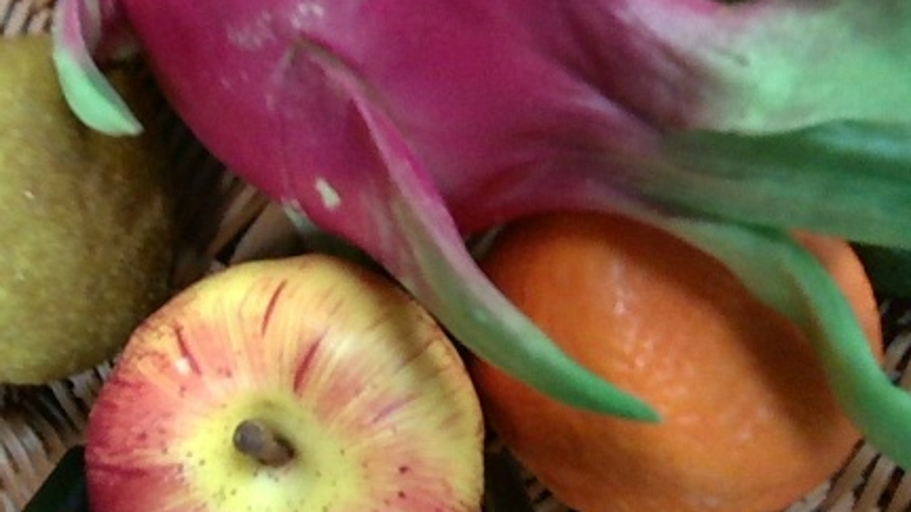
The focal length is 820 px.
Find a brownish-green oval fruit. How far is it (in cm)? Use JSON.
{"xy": [20, 229], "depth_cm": 14.0}
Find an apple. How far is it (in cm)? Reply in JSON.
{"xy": [286, 491], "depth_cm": 12.6}
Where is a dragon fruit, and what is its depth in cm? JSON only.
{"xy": [377, 7], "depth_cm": 11.2}
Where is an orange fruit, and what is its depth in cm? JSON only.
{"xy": [675, 377], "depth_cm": 13.1}
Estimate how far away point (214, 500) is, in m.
0.13
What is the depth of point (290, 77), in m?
0.12
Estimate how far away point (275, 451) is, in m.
0.13
